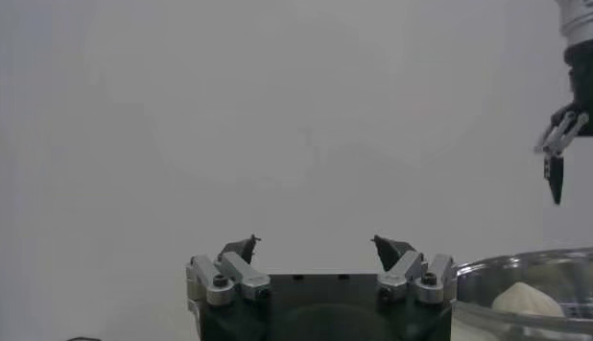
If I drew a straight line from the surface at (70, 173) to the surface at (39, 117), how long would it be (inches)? 5.4 inches
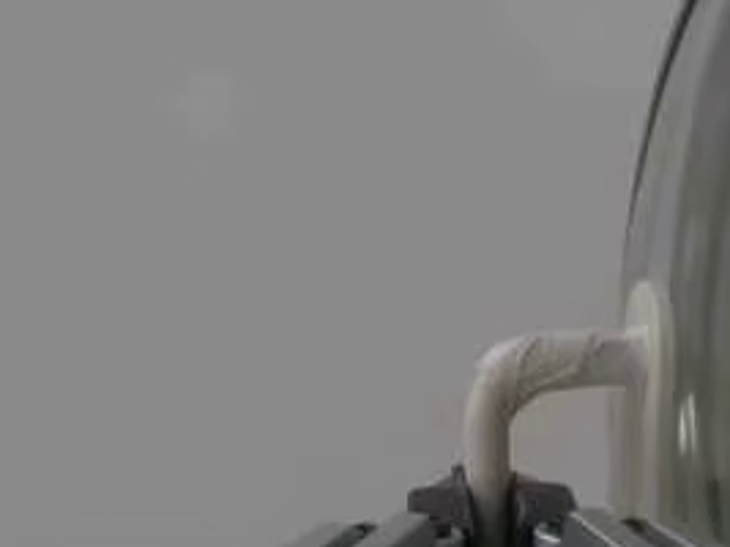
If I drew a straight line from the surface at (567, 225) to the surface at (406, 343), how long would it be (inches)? 4.7 inches
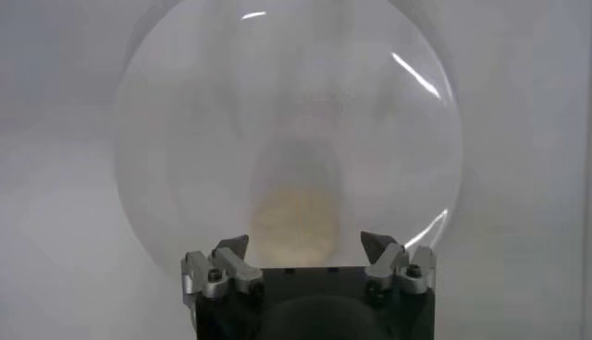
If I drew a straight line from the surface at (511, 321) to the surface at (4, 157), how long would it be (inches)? 20.8 inches
